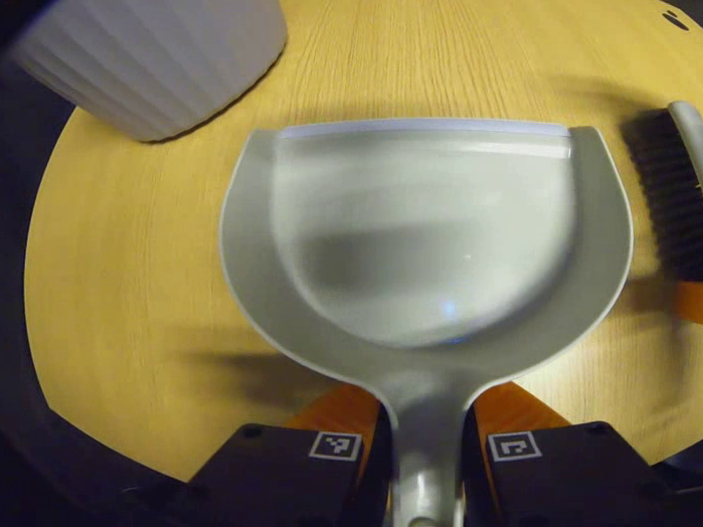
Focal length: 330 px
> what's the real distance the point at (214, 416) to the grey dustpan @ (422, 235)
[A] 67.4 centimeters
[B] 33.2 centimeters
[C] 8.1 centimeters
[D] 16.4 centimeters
D
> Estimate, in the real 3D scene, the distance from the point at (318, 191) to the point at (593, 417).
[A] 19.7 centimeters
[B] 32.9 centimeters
A
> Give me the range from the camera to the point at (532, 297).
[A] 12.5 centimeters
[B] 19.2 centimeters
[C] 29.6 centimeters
A
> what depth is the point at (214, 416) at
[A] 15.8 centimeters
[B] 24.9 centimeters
A
